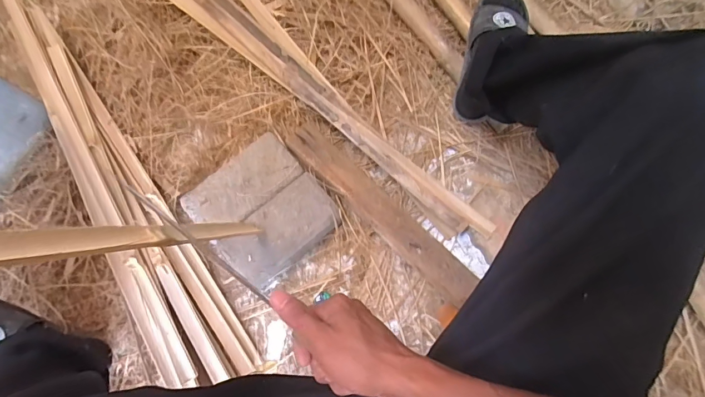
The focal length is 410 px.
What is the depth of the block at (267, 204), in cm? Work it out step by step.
Opposite edges: (220, 167), (303, 256)
Physical size ≈ 21.9 cm
Size in pixels = √((303 - 220)² + (256 - 167)²) = 122 px
Distance from the camera = focal length × physical size / size in pixels = 410 × 21.9 / 122 = 73.6 cm
